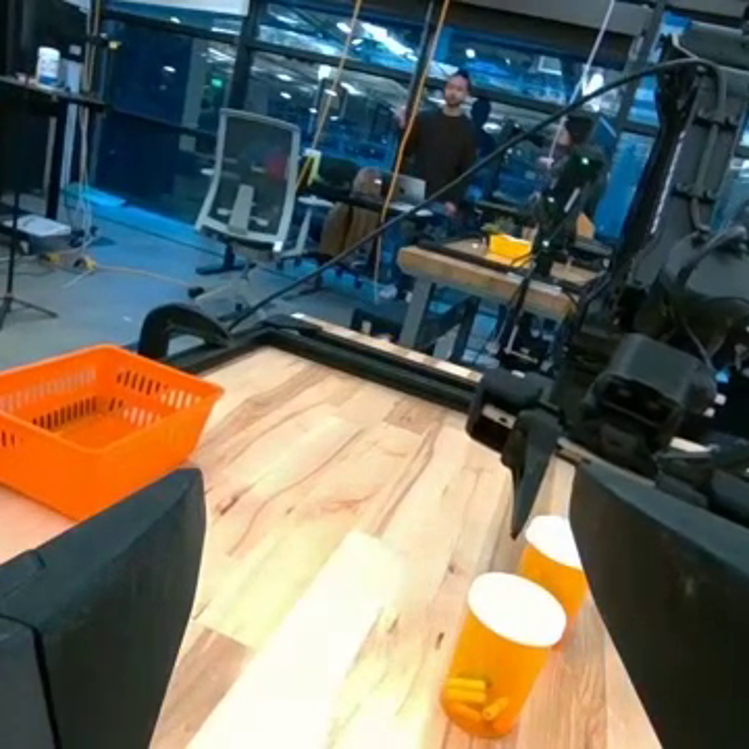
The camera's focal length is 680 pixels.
If the basket at (86, 419) must end up exactly halfway across the photo, which way does it travel, right or left?
=> right
Assuming x increases rightward, does the basket at (86, 419) have a larger x-coordinate than the image's centre pixel?
=> no
